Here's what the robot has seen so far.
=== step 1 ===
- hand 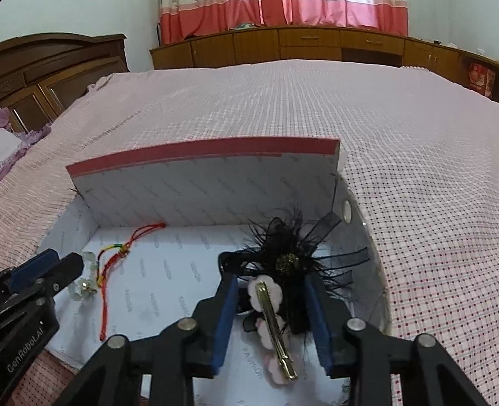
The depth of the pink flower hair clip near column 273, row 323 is 11.8 cm.
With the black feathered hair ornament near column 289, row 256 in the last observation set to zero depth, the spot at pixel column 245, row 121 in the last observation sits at 27.2 cm.
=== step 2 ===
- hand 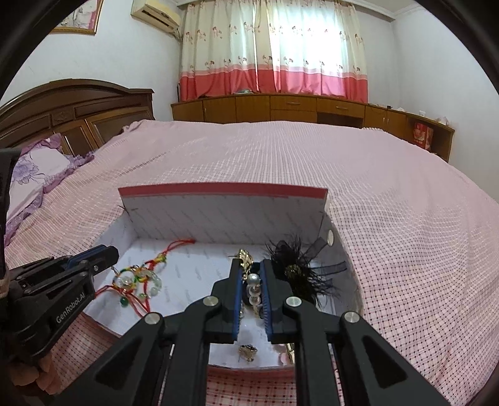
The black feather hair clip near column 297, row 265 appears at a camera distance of 15.8 cm.
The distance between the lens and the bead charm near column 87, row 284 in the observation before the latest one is 17.6 cm.
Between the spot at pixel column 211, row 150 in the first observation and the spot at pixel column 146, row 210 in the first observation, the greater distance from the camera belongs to the spot at pixel column 146, row 210 in the first observation.
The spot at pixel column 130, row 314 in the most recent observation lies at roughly 15.2 cm from the camera.
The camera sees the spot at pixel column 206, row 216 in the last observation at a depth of 23.1 cm.
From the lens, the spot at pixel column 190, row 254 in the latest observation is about 23.4 cm away.
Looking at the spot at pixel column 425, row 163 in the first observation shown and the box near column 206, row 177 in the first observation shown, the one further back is the spot at pixel column 425, row 163 in the first observation shown.
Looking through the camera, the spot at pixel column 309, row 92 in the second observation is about 196.5 cm away.
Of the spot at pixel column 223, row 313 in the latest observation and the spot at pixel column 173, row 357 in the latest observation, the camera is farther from the spot at pixel column 223, row 313 in the latest observation.
